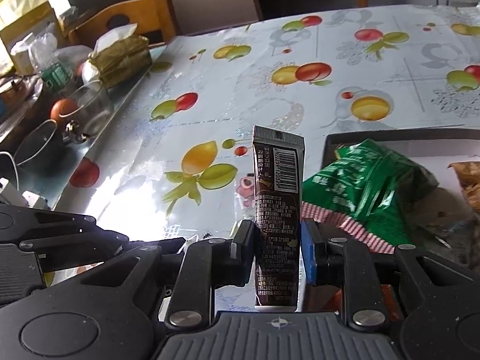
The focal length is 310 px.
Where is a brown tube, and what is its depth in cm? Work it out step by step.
Pixel: (277, 151)
Endpoints: (255, 219), (299, 219)
Apparent size = 299 - 255 = 44 px
Actual size ≈ 1.9 cm
Distance = focal length * actual size / apparent size = 310 * 1.9 / 44 = 13.4 cm
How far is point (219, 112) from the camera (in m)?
0.485
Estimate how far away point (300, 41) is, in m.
0.594
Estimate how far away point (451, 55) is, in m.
0.460
